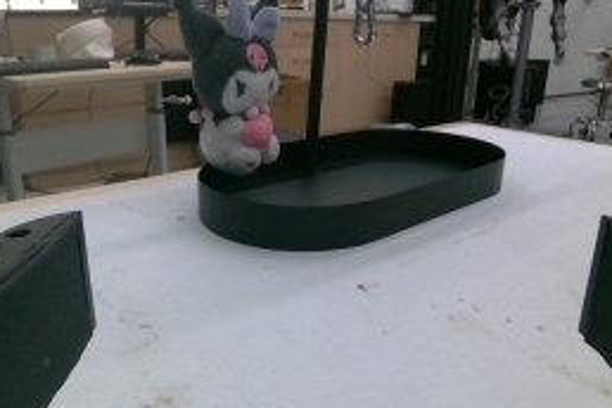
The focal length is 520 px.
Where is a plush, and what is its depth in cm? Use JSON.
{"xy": [233, 58], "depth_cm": 35.4}
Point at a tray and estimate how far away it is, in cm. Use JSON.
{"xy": [352, 186], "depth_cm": 46.0}
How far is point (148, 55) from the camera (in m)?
1.800
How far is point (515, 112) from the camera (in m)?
3.413
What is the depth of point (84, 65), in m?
1.559
